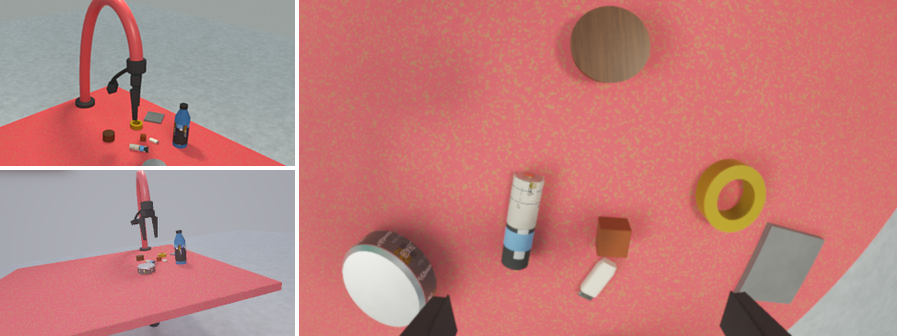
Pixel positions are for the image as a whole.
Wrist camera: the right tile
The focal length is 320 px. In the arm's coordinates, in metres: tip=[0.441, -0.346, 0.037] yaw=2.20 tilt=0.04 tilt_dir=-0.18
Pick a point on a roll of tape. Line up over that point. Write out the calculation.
Roll of tape: at (744, 205)
Spot straight below the gripper: (585, 193)
Offset right in the picture ≈ 0.123 m
Offset up in the picture ≈ -0.004 m
Picture right, in the arm's axes = (cos(yaw), sin(yaw)) = (cos(2.20), sin(2.20)) = (-0.589, 0.808)
Picture up, in the arm's axes = (-sin(yaw), cos(yaw)) = (-0.808, -0.589)
Move = offset right × picture right + offset up × picture up = 0.123 × (-0.589, 0.808) + (-0.004) × (-0.808, -0.589) = (-0.069, 0.102) m
New position = tip + move = (0.441, -0.346) + (-0.069, 0.102) = (0.372, -0.244) m
Length of the move = √((-0.069)² + 0.102²) = 0.123 m
Already lined up (within 0.02 m)? 0.123 ≥ 0.02, so no
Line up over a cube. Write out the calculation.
Cube: at (613, 236)
Spot straight below the gripper: (585, 193)
Offset right in the picture ≈ 0.020 m
Offset up in the picture ≈ -0.024 m
Picture right, in the arm's axes = (cos(yaw), sin(yaw)) = (cos(2.20), sin(2.20)) = (-0.589, 0.808)
Picture up, in the arm's axes = (-sin(yaw), cos(yaw)) = (-0.808, -0.589)
Move = offset right × picture right + offset up × picture up = 0.020 × (-0.589, 0.808) + (-0.024) × (-0.808, -0.589) = (0.008, 0.030) m
New position = tip + move = (0.441, -0.346) + (0.008, 0.030) = (0.449, -0.316) m
Length of the move = √(0.008² + 0.030²) = 0.031 m
Already lined up (within 0.02 m)? 0.031 ≥ 0.02, so no
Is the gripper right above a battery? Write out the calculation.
Battery: at (521, 219)
Spot straight below the gripper: (585, 193)
Offset right in the picture ≈ -0.042 m
Offset up in the picture ≈ -0.012 m
Picture right, in the arm's axes = (cos(yaw), sin(yaw)) = (cos(2.20), sin(2.20)) = (-0.589, 0.808)
Picture up, in the arm's axes = (-sin(yaw), cos(yaw)) = (-0.808, -0.589)
Move = offset right × picture right + offset up × picture up = -0.042 × (-0.589, 0.808) + (-0.012) × (-0.808, -0.589) = (0.034, -0.027) m
New position = tip + move = (0.441, -0.346) + (0.034, -0.027) = (0.475, -0.373) m
Length of the move = √(0.034² + (-0.027)²) = 0.043 m
Lined up (within 0.02 m)? 0.043 ≥ 0.02, so no
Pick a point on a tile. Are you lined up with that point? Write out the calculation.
Tile: at (780, 264)
Spot straight below the gripper: (585, 193)
Offset right in the picture ≈ 0.178 m
Offset up in the picture ≈ -0.061 m
Picture right, in the arm's axes = (cos(yaw), sin(yaw)) = (cos(2.20), sin(2.20)) = (-0.589, 0.808)
Picture up, in the arm's axes = (-sin(yaw), cos(yaw)) = (-0.808, -0.589)
Move = offset right × picture right + offset up × picture up = 0.178 × (-0.589, 0.808) + (-0.061) × (-0.808, -0.589) = (-0.056, 0.180) m
New position = tip + move = (0.441, -0.346) + (-0.056, 0.180) = (0.385, -0.166) m
Length of the move = √((-0.056)² + 0.180²) = 0.189 m
Lined up (within 0.02 m)? 0.189 ≥ 0.02, so no
